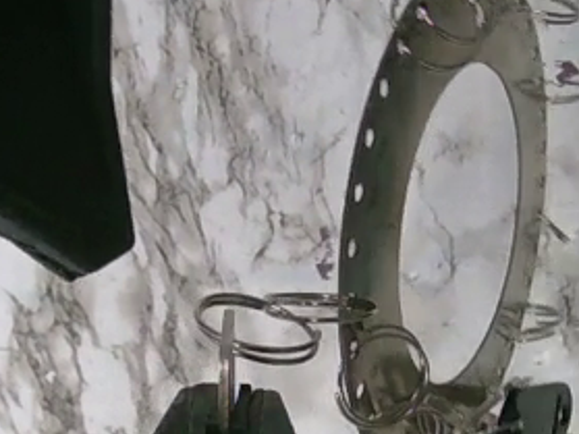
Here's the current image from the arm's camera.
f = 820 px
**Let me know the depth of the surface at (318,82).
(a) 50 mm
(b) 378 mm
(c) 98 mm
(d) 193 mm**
b

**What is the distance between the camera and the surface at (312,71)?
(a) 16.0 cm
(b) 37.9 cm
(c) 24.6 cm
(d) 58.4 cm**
b

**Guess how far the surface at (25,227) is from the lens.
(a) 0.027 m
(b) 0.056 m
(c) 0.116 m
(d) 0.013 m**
c

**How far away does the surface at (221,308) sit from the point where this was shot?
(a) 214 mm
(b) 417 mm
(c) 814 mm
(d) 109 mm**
b

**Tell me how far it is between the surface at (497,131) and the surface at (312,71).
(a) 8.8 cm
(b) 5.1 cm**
a

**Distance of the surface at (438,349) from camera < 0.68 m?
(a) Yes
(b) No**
a

